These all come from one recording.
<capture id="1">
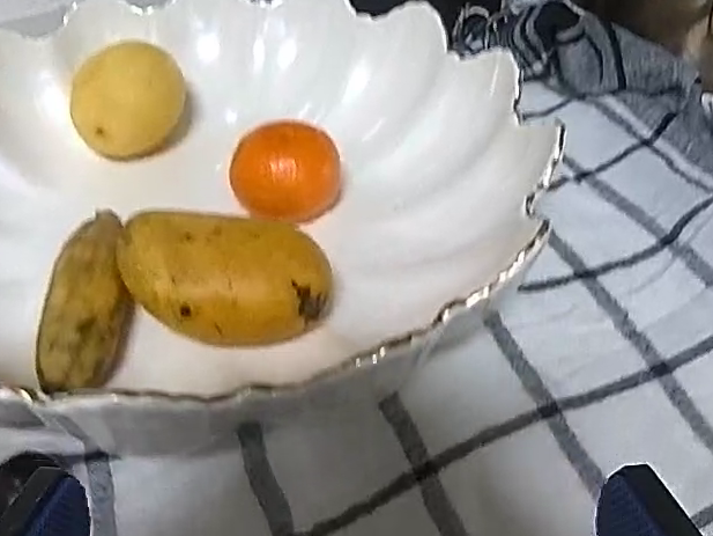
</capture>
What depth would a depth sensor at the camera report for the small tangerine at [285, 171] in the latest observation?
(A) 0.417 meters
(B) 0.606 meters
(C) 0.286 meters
(C) 0.286 meters
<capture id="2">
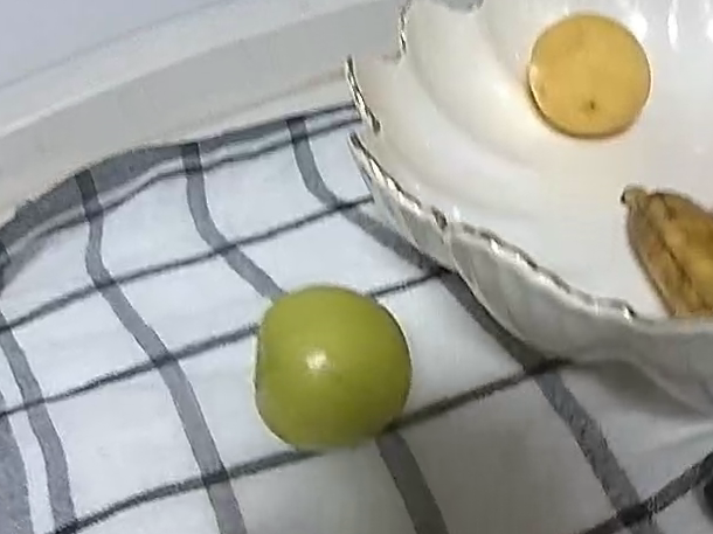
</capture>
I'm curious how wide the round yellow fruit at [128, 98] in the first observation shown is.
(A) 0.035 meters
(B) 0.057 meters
(B) 0.057 meters
